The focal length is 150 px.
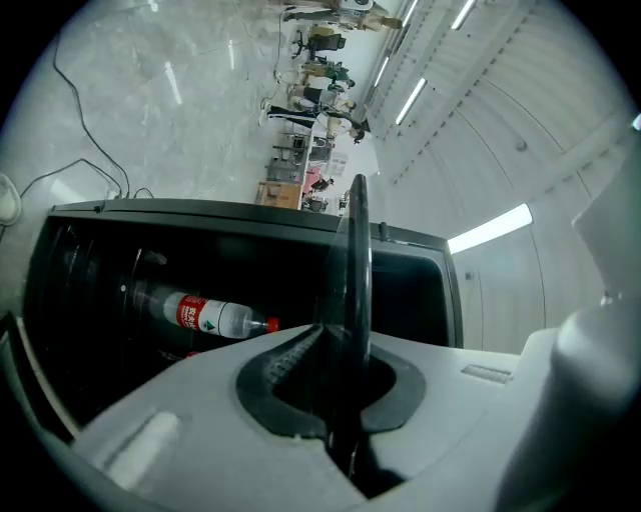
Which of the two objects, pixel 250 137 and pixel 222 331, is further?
pixel 250 137

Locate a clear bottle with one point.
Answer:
(205,315)

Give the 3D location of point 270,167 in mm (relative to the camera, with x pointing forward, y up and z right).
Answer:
(2800, 1777, -1067)

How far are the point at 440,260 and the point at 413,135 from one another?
4.062 metres

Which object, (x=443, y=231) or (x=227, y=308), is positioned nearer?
(x=227, y=308)

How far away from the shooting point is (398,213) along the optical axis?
320.6 centimetres

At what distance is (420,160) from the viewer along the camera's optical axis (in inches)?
96.74

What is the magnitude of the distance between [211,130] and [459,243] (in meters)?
2.689

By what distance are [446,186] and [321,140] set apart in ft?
10.214

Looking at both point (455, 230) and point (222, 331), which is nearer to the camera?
point (222, 331)

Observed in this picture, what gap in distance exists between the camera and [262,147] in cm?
219.8

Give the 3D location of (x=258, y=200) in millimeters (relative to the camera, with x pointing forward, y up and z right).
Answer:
(2400, 901, -1088)

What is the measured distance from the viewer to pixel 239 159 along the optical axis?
1539 millimetres

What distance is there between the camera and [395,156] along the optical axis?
3.325 meters

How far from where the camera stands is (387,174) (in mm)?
3496

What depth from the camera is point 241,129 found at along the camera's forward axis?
135.4 cm

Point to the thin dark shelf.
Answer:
(359, 260)

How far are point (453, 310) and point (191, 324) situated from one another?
1.258 feet

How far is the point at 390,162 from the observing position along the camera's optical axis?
356.2 cm
